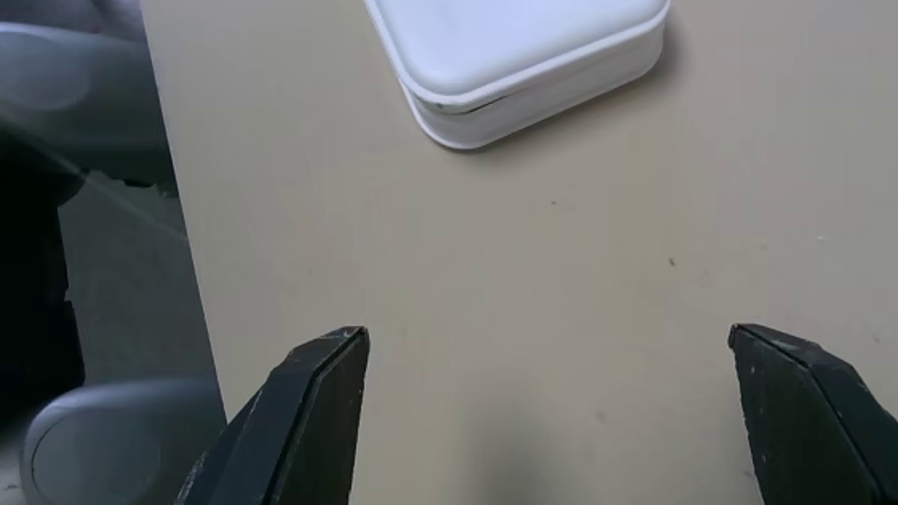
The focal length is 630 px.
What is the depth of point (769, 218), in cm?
19.0
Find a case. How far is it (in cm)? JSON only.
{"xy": [512, 18], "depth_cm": 19.0}
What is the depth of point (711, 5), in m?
0.209
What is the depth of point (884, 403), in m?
0.174
